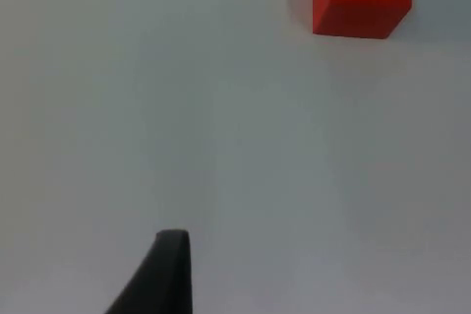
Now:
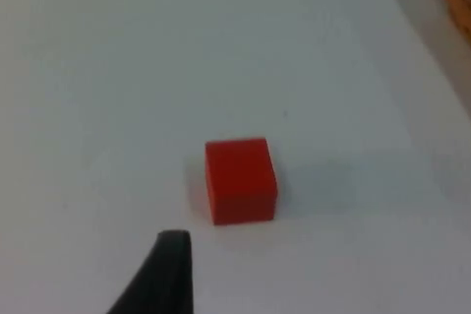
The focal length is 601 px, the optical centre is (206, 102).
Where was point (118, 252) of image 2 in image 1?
[200, 48]
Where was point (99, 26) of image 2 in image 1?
out of view
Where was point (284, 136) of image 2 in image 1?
out of view
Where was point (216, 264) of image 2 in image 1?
[312, 80]
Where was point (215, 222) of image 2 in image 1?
[318, 32]
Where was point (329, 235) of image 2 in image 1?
[453, 68]
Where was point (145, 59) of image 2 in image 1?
out of view
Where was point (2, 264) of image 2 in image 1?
[67, 39]
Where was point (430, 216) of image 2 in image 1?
out of view
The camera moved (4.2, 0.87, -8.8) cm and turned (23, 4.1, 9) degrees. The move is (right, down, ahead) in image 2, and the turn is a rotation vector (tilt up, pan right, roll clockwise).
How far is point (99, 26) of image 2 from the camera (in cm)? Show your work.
In image 1: out of view, so can't triangulate
Estimated depth ≈ 62.1 cm
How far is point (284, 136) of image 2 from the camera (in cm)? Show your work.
In image 1: out of view, so can't triangulate
Estimated depth ≈ 53.5 cm
